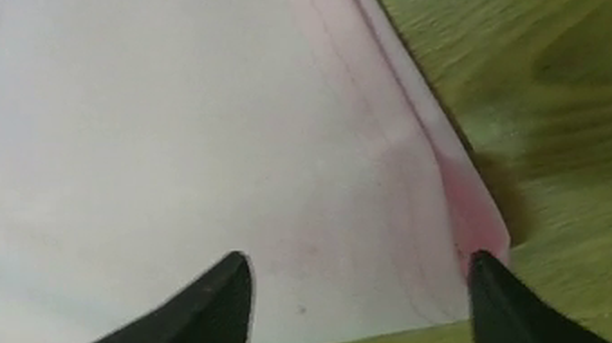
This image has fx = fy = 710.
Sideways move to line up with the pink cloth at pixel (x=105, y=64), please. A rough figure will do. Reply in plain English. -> Roughly 7 centimetres to the left.
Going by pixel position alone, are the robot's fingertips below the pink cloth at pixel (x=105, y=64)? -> Yes.
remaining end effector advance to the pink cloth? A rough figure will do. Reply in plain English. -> 6 centimetres.
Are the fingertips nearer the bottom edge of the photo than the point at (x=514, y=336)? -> No.
